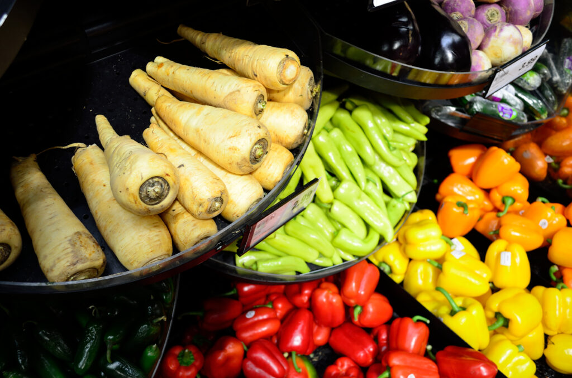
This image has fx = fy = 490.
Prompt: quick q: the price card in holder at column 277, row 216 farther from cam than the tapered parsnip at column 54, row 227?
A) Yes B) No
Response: A) Yes

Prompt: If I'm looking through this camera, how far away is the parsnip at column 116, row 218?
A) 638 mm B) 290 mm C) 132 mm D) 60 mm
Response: A) 638 mm

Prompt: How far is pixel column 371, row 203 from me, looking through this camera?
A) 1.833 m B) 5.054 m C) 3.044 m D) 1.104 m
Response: D) 1.104 m

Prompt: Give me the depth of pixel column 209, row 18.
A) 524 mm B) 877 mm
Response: B) 877 mm

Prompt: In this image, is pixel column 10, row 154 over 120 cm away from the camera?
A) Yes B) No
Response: B) No

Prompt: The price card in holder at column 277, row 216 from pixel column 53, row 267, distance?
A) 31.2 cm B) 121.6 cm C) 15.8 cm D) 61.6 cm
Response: A) 31.2 cm

